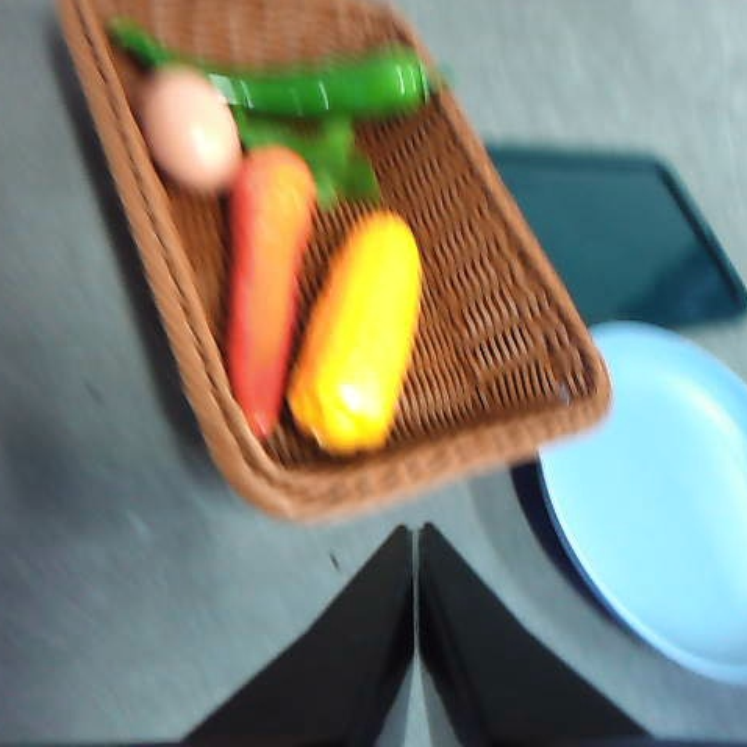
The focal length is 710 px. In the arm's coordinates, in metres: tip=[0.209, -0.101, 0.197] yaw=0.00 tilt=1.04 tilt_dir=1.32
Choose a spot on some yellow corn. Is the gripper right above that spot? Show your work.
Yellow corn: at (355, 332)
Going straight down, the gripper lands at: (220, 730)
Error right in the picture ≈ 0.022 m
Error up in the picture ≈ 0.144 m
Picture right, in the arm's axes = (cos(yaw), sin(yaw)) = (cos(0.00), sin(0.00)) = (1.000, 0.000)
Picture up, in the arm's axes = (-sin(yaw), cos(yaw)) = (0.000, 1.000)
Move = error right × picture right + error up × picture up = 0.022 × (1.000, 0.000) + 0.144 × (0.000, 1.000) = (0.022, 0.144) m
Goal = tip + move = (0.209, -0.101) + (0.022, 0.144) = (0.231, 0.043) m
Distance to move = √(0.022² + 0.144²) = 0.146 m
Lined up (within 0.02 m)? 0.146 ≥ 0.02, so no
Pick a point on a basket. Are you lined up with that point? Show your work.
Basket: at (522, 349)
Going straight down, the gripper lands at: (220, 730)
Error right in the picture ≈ 0.118 m
Error up in the picture ≈ 0.178 m
Picture right, in the arm's axes = (cos(yaw), sin(yaw)) = (cos(0.00), sin(0.00)) = (1.000, 0.000)
Picture up, in the arm's axes = (-sin(yaw), cos(yaw)) = (0.000, 1.000)
Move = error right × picture right + error up × picture up = 0.118 × (1.000, 0.000) + 0.178 × (0.000, 1.000) = (0.118, 0.178) m
Goal = tip + move = (0.209, -0.101) + (0.118, 0.178) = (0.327, 0.077) m
Distance to move = √(0.118² + 0.178²) = 0.214 m
Lined up (within 0.02 m)? 0.214 ≥ 0.02, so no
